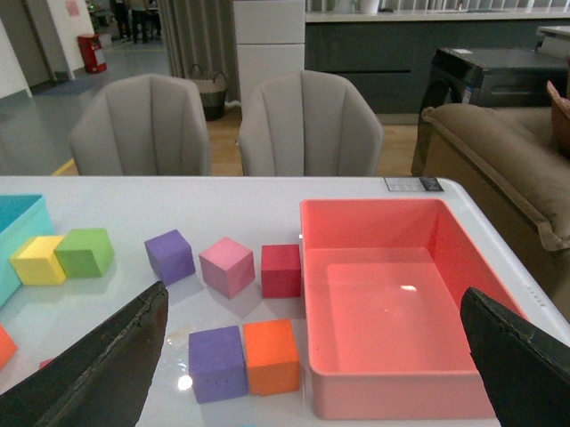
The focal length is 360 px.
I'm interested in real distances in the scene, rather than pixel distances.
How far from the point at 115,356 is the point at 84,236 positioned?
608mm

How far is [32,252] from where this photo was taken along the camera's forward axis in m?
0.57

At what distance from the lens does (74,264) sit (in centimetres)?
58.6

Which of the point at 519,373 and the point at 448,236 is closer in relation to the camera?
the point at 519,373

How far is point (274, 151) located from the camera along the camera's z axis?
107.6 cm

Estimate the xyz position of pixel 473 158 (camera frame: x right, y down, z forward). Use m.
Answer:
(0.684, -0.214, 1.282)

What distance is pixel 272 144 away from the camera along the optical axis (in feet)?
3.51

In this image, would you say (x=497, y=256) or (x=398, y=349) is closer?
(x=398, y=349)

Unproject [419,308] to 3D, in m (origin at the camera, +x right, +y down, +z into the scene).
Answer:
(0.206, 0.139, 0.542)

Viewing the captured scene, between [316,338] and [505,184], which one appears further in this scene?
[505,184]

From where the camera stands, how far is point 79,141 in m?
1.07

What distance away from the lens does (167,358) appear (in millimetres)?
475

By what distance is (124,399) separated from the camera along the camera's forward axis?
0.256 feet

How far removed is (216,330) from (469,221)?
1.900 feet

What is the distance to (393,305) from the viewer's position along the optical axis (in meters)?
0.55

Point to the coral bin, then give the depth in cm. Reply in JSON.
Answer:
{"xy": [401, 395], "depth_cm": 36.9}

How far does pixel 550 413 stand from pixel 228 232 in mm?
667

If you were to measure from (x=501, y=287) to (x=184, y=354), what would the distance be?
0.42 meters
